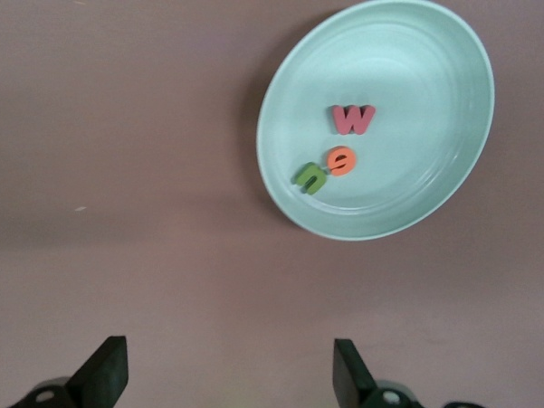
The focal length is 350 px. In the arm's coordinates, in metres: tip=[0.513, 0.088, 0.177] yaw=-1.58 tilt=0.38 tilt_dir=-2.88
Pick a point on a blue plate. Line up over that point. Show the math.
Blue plate: at (404, 58)
Where the gripper would land: (221, 193)
Offset right in the image: about 0.151 m
Offset up in the image: about 0.113 m
Image right, in the arm's axes = (cos(yaw), sin(yaw)) = (cos(-1.58), sin(-1.58)) = (-0.009, -1.000)
Image up, in the arm's axes = (-sin(yaw), cos(yaw)) = (1.000, -0.009)
Move = offset right * image right + offset up * image up = 0.151 * (-0.009, -1.000) + 0.113 * (1.000, -0.009) = (0.112, -0.152) m
Goal = tip + move = (0.513, 0.088) + (0.112, -0.152) = (0.625, -0.064) m
Distance to move = sqrt(0.112^2 + (-0.152)^2) = 0.189 m
Already lined up (within 0.02 m)? 0.189 >= 0.02, so no
